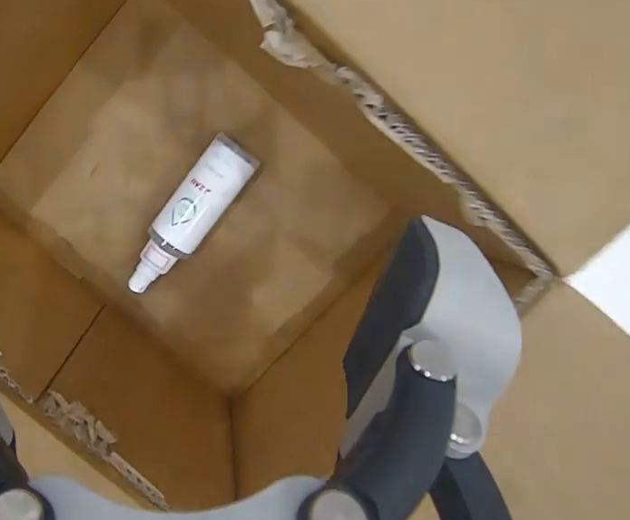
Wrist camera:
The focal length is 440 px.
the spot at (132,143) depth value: 13 in
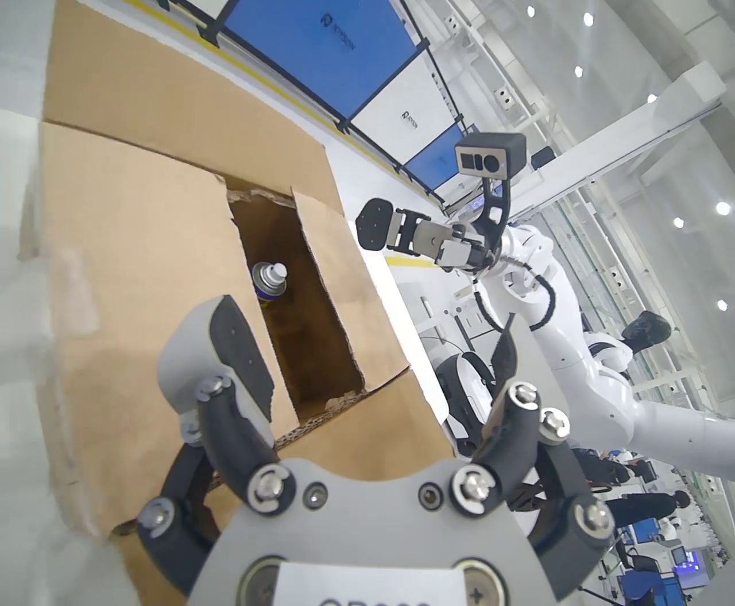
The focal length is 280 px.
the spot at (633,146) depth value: 143 in
